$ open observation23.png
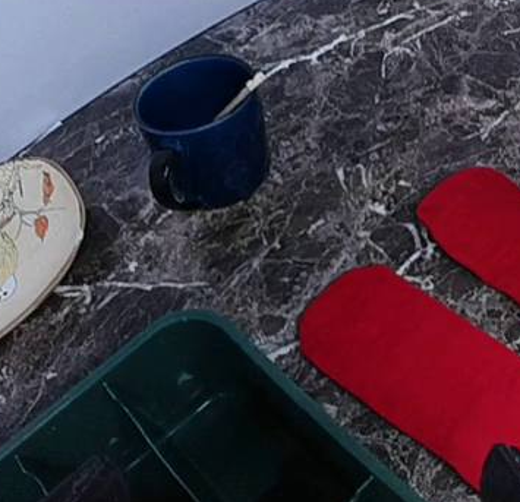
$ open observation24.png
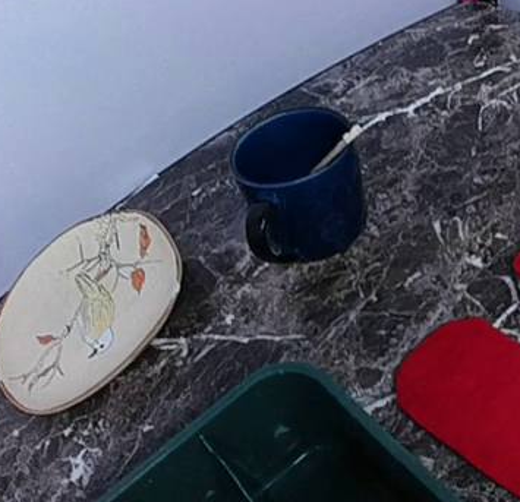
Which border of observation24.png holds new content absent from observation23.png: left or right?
left
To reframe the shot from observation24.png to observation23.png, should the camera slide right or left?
right
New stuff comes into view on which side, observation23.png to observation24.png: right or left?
left
